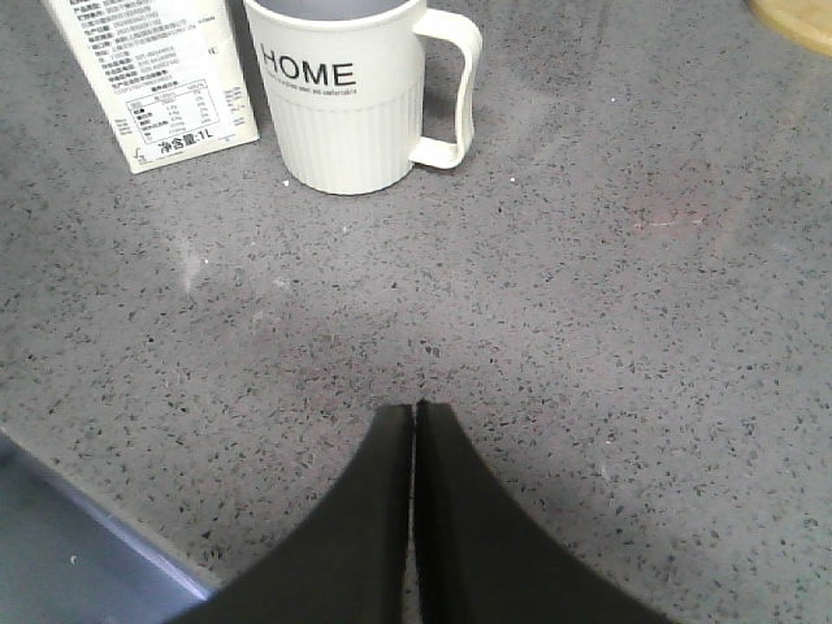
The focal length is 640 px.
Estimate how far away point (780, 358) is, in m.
0.277
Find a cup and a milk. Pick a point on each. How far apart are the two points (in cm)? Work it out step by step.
Cup: at (347, 94), depth ≈ 28.3 cm
Milk: at (150, 78), depth ≈ 30.4 cm
Offset across the image ≈ 9.6 cm
Depth offset = 30.4 - 28.3 = 2.1 cm
Straight-line distance = √(offset across the image² + depth offset²) = √(9.6² + 2.1²) = 9.8 cm
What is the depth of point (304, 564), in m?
0.066
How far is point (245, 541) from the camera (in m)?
0.231
